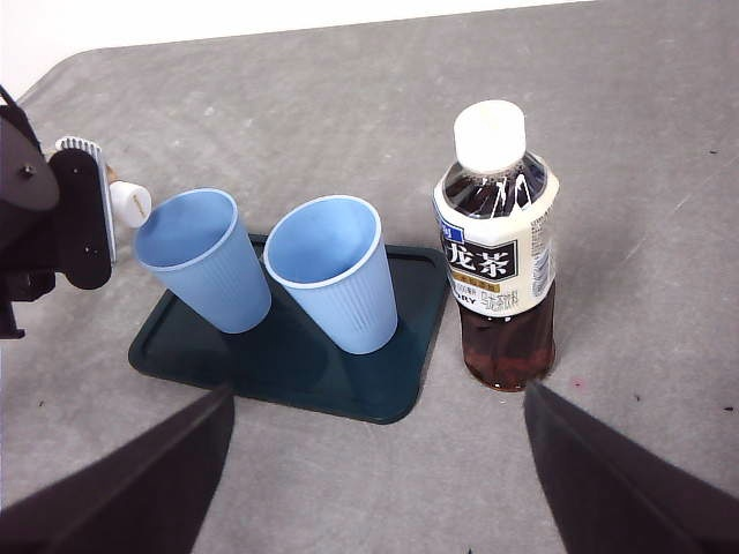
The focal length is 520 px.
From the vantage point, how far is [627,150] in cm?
48.1

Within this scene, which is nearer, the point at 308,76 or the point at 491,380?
the point at 491,380

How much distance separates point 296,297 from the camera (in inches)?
13.61

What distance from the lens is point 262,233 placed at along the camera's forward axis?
52.2cm

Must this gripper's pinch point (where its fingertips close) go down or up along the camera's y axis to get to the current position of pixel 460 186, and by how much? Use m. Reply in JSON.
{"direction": "up", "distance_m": 0.072}

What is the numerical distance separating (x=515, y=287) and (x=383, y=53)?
20.21 inches

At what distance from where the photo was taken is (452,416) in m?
0.365

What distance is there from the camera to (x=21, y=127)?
27.7 cm

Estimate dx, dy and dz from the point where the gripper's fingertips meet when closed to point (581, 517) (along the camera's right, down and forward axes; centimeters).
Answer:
(3.6, 1.4, -2.8)

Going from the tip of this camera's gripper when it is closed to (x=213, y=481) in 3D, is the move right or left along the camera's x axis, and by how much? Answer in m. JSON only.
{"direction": "left", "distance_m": 0.036}

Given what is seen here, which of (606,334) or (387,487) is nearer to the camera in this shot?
(387,487)

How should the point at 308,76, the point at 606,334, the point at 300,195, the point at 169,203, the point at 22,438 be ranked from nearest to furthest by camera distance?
1. the point at 606,334
2. the point at 169,203
3. the point at 22,438
4. the point at 300,195
5. the point at 308,76

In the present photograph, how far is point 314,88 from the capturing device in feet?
2.193

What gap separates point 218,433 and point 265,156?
530mm

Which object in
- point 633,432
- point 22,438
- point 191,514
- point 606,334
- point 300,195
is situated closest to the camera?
point 191,514

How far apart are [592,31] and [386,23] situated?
0.911ft

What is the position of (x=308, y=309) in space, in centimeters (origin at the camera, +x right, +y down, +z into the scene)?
(-4.8, 2.4, 35.7)

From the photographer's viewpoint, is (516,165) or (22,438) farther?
(22,438)

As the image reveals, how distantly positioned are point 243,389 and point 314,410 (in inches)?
2.54

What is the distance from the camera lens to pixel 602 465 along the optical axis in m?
0.086

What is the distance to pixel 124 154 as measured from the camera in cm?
67.5

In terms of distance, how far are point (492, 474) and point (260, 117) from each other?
509 millimetres

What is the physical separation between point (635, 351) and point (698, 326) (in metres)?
0.047

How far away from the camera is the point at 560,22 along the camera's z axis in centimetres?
63.7

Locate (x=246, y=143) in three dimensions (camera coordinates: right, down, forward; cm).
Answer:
(-15.9, -15.8, 62.7)

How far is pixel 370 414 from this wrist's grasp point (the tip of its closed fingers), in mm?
258

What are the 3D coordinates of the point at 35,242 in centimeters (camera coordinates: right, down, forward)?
(-19.1, -1.8, 29.1)
